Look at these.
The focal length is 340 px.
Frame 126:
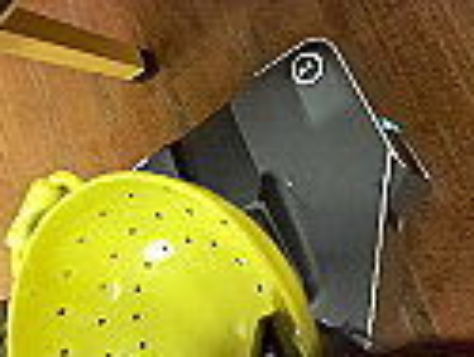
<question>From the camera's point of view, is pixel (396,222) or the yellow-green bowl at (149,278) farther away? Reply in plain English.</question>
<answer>Pixel (396,222).</answer>
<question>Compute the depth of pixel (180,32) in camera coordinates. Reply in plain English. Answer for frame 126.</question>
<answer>Depth: 106.6 centimeters.</answer>
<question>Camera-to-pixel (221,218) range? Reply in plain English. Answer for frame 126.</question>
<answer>I'd say 15.9 centimeters.</answer>
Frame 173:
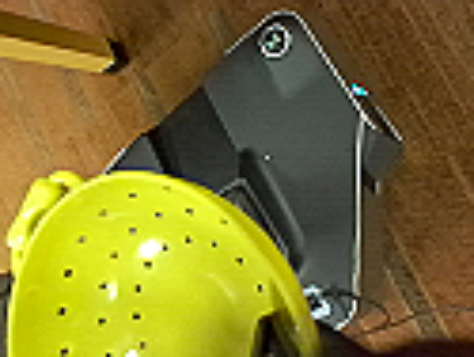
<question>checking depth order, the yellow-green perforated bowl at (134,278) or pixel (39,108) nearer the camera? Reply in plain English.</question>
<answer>The yellow-green perforated bowl at (134,278) is nearer the lens.</answer>
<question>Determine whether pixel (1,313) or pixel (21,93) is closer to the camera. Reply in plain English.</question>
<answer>It looks like pixel (1,313) is nearer.</answer>
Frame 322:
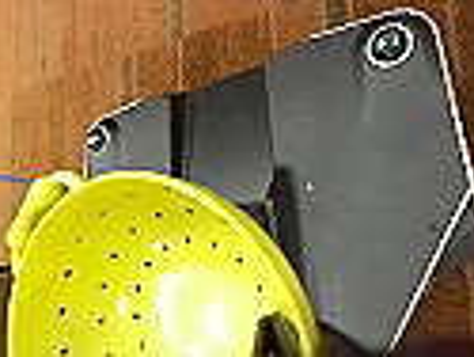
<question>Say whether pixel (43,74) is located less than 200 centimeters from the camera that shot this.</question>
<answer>yes</answer>
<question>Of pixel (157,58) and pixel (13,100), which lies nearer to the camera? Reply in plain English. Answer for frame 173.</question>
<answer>It's pixel (157,58).</answer>
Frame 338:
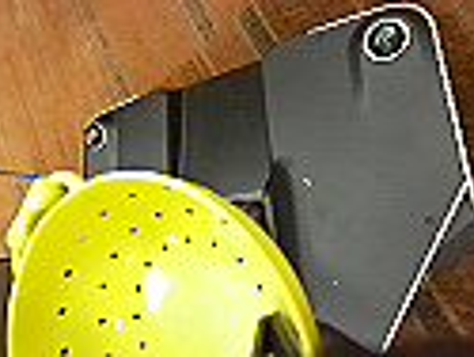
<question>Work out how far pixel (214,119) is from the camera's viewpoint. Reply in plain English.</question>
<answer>Looks like 57.7 centimeters.</answer>
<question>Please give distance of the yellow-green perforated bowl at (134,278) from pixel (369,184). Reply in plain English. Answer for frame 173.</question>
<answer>Approximately 50.1 centimeters.</answer>
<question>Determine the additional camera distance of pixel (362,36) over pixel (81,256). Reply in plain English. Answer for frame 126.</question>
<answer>64.6 centimeters farther.</answer>
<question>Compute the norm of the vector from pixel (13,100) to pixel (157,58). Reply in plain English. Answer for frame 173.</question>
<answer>The distance is about 78.7 centimeters.</answer>
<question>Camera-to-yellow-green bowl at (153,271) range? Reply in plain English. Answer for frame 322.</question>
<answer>It's roughly 15.7 centimeters from the lens.</answer>
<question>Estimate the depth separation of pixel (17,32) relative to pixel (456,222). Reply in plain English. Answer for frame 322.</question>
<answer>It's 95.3 centimeters farther away.</answer>
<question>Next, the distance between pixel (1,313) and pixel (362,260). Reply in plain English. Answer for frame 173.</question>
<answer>Straight line: 49.6 centimeters.</answer>
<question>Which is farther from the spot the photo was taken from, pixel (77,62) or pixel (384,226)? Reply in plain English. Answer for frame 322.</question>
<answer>Pixel (77,62) is deeper.</answer>
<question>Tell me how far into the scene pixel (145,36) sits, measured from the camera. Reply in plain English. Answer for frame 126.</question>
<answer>About 113.8 centimeters from the camera.</answer>
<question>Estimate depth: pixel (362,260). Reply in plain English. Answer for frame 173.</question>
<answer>56.2 centimeters, roughly.</answer>
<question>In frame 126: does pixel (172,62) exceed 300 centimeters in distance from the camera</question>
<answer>no</answer>
